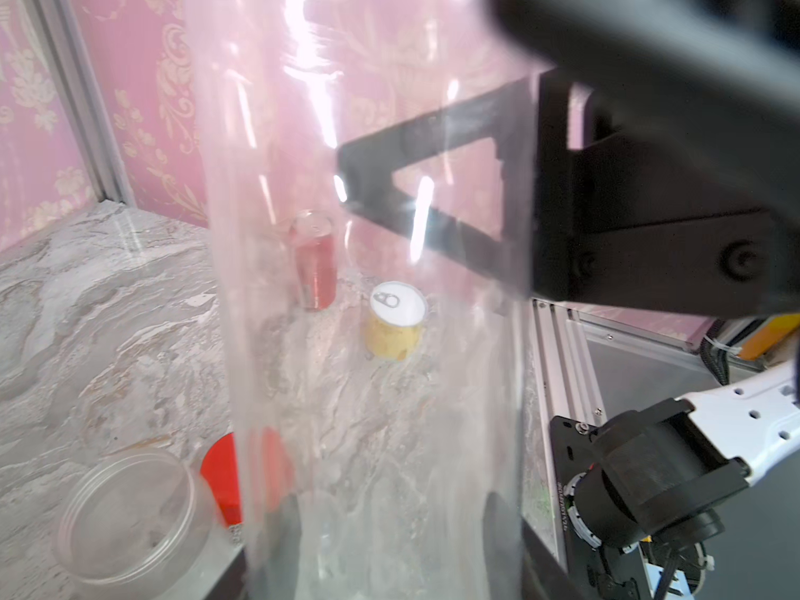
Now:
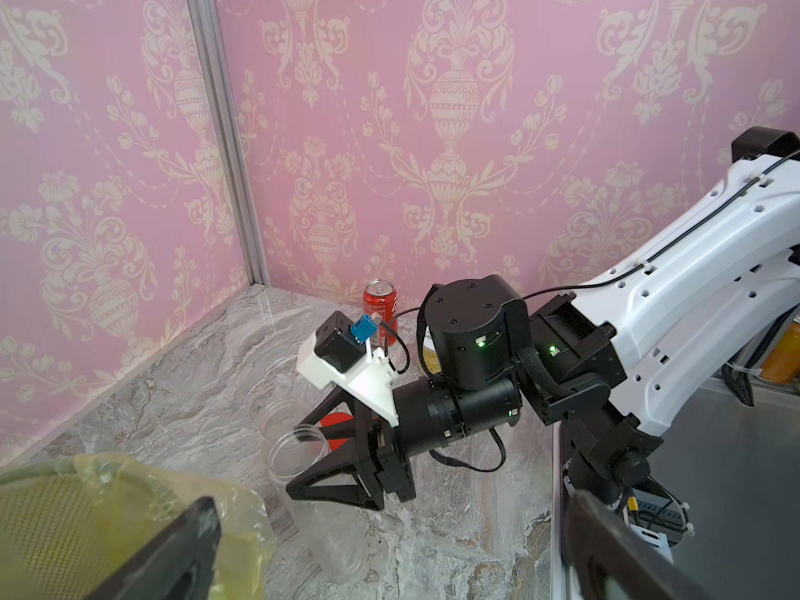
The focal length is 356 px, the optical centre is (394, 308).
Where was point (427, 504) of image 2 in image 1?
[391, 577]
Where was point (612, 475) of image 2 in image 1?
[667, 538]
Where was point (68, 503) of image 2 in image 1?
out of view
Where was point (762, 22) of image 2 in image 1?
out of view
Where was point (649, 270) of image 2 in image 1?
moved
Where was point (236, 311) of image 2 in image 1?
[69, 244]
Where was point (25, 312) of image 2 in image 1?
out of view
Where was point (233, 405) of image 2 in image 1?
[49, 419]
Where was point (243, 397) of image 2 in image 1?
[71, 401]
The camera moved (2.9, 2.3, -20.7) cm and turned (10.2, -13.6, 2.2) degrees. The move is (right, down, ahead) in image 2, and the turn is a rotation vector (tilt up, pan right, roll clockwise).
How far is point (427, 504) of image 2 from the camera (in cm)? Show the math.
Match in image 1: (391, 577)
Lens distortion: small, but non-square pixels can throw off triangulation
Depth ≈ 45.9 cm
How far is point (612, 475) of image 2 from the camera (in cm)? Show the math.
Match in image 1: (667, 538)
Lens distortion: small, but non-square pixels can throw off triangulation
Depth ≈ 38.6 cm
